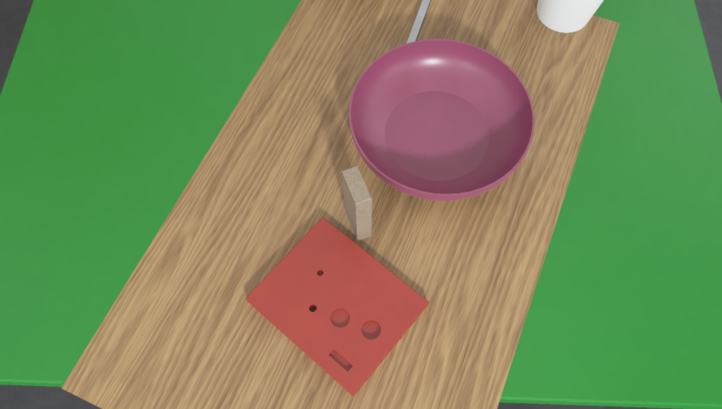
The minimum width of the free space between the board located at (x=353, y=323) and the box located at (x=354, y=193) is 5 millimetres.
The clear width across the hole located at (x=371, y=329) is 17 millimetres.
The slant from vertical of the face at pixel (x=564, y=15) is 7 deg.
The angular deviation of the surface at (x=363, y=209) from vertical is 0 deg.
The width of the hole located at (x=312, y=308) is 7 millimetres.
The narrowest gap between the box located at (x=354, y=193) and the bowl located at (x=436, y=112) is 23 millimetres.
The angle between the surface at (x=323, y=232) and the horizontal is 0 deg.
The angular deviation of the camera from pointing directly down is 24 deg.
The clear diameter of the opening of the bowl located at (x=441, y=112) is 173 millimetres.
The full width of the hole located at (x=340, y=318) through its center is 17 millimetres.
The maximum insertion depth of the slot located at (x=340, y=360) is 4 millimetres.
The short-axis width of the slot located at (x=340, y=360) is 7 millimetres.
